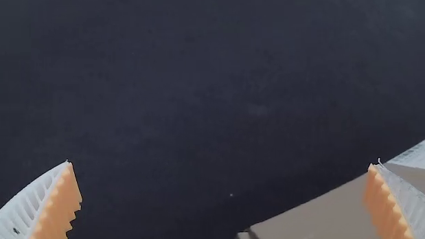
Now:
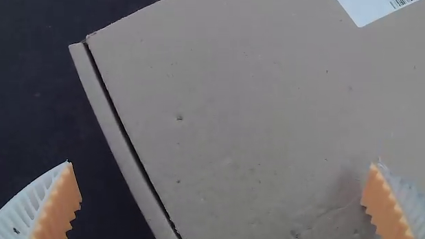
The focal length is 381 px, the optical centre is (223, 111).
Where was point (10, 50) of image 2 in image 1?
[128, 174]
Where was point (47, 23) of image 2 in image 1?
[164, 157]
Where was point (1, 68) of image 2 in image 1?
[120, 188]
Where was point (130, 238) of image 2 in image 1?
out of view
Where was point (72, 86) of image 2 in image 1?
[192, 218]
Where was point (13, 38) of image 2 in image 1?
[130, 162]
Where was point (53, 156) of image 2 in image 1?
out of view
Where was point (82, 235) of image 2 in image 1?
out of view
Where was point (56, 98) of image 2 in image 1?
[178, 226]
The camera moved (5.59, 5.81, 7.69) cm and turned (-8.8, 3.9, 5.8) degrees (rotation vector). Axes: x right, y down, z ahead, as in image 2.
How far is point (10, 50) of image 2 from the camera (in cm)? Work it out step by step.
Same point in image 1: (128, 174)
Lens distortion: too large to triangulate
Depth by eye ≈ 22.8 cm
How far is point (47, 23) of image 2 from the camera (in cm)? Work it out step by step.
Same point in image 1: (164, 157)
Lens distortion: too large to triangulate
Depth by eye ≈ 23.5 cm
